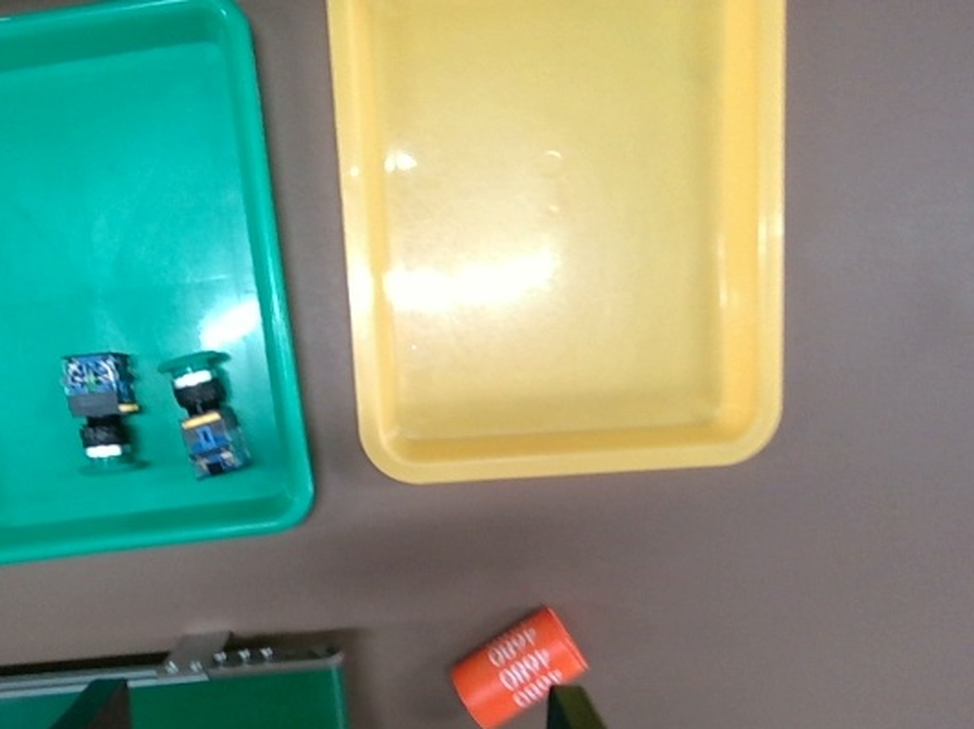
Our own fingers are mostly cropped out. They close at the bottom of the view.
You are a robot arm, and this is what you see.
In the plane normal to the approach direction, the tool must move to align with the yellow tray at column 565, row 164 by 12.3 centimetres to the right and 20.3 centimetres up.
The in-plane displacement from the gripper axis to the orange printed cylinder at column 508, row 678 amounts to 8.9 centimetres to the right and 12.7 centimetres down.
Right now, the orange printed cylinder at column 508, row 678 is 32.4 centimetres from the gripper tips.
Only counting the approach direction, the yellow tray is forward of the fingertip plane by 31.0 centimetres.
